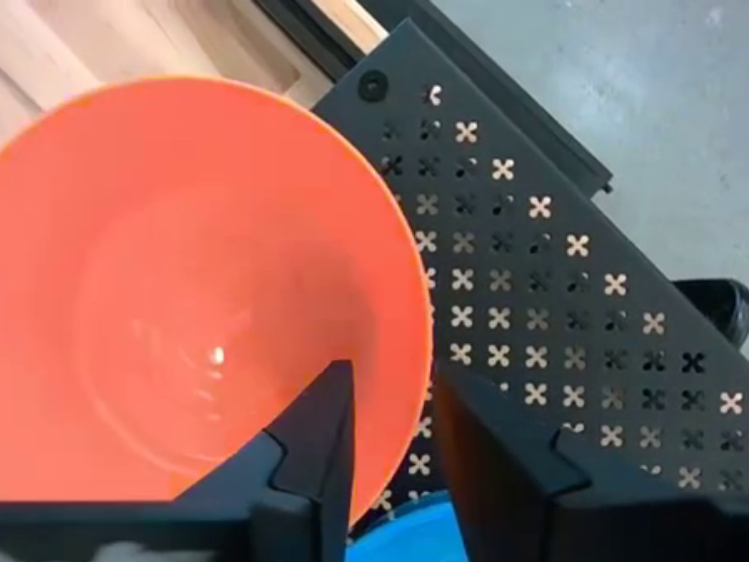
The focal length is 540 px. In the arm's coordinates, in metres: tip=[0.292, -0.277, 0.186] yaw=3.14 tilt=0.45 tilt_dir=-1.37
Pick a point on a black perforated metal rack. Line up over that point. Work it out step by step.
Black perforated metal rack: at (609, 316)
Going straight down, the gripper lands at: (407, 386)
Error right in the picture: about 0.060 m
Error up in the picture: about 0.018 m
Picture right, in the arm's axes = (cos(yaw), sin(yaw)) = (cos(3.14), sin(3.14)) = (-1.000, 0.002)
Picture up, in the arm's axes = (-sin(yaw), cos(yaw)) = (-0.002, -1.000)
Move = error right * picture right + error up * picture up = 0.060 * (-1.000, 0.002) + 0.018 * (-0.002, -1.000) = (-0.060, -0.018) m
Goal = tip + move = (0.292, -0.277) + (-0.060, -0.018) = (0.232, -0.295) m
Length of the move = sqrt((-0.060)^2 + (-0.018)^2) = 0.063 m
Lined up already (within 0.02 m)? 0.063 >= 0.02, so no
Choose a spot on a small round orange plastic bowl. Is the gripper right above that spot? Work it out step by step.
Small round orange plastic bowl: at (165, 292)
Going straight down, the gripper lands at: (407, 386)
Error right in the picture: about -0.069 m
Error up in the picture: about 0.024 m
Picture right, in the arm's axes = (cos(yaw), sin(yaw)) = (cos(3.14), sin(3.14)) = (-1.000, 0.002)
Picture up, in the arm's axes = (-sin(yaw), cos(yaw)) = (-0.002, -1.000)
Move = error right * picture right + error up * picture up = -0.069 * (-1.000, 0.002) + 0.024 * (-0.002, -1.000) = (0.069, -0.024) m
Goal = tip + move = (0.292, -0.277) + (0.069, -0.024) = (0.361, -0.301) m
Length of the move = sqrt(0.069^2 + (-0.024)^2) = 0.073 m
Lined up (within 0.02 m)? 0.073 >= 0.02, so no
